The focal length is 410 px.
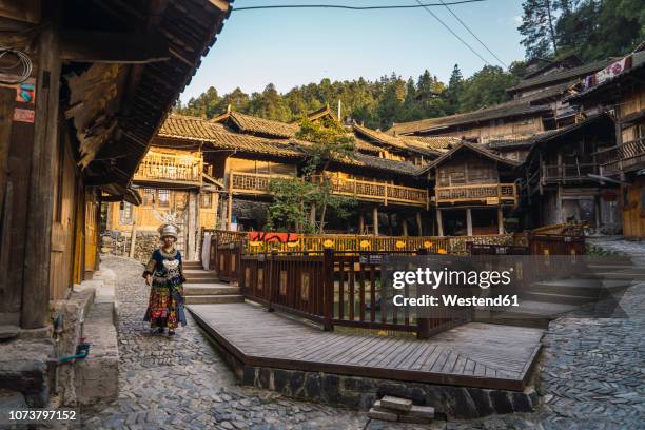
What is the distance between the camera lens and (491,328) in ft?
21.9

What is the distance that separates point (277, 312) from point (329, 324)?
2306 millimetres

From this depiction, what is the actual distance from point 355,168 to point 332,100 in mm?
39636

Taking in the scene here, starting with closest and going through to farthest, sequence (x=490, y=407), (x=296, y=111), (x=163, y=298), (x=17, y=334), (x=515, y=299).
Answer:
(x=17, y=334), (x=490, y=407), (x=163, y=298), (x=515, y=299), (x=296, y=111)

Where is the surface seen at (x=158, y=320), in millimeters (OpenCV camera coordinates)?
(-2766, 1788, 6855)

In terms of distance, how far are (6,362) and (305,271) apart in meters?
4.67

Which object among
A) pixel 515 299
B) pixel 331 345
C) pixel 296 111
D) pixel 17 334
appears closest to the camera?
pixel 17 334

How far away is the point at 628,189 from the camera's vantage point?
19.8 metres

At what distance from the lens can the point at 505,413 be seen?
149 inches

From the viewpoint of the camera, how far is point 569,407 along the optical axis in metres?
3.81

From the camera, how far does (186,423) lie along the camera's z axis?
152 inches

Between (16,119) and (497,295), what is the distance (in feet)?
27.5

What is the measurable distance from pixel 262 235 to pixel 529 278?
10927 mm

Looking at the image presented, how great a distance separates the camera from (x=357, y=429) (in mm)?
3895

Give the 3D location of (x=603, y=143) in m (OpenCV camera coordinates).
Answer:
(16.92, -4.29, 24.47)

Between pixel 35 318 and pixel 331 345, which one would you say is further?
pixel 331 345

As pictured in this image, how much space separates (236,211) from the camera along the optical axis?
25828 mm

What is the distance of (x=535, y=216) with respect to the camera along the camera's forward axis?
102 ft

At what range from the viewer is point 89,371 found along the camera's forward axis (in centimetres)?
400

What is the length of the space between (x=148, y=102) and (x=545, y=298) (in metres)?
8.37

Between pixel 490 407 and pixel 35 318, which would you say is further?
pixel 490 407

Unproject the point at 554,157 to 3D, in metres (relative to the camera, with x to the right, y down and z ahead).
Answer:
(14.99, -3.71, 26.20)

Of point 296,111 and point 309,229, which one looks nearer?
point 309,229
